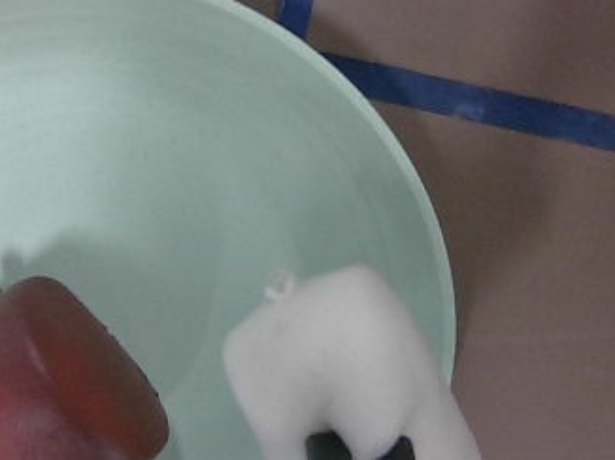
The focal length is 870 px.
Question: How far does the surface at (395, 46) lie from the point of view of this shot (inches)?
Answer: 9.3 inches

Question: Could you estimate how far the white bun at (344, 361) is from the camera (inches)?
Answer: 7.0 inches

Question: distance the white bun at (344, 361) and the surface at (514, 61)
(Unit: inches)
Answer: 4.2 inches

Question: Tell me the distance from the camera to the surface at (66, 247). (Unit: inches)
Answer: 9.8 inches

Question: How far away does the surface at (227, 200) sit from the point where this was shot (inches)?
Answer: 9.6 inches

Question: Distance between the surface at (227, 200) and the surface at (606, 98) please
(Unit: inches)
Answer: 4.3 inches

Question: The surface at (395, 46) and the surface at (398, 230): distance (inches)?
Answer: 2.0 inches

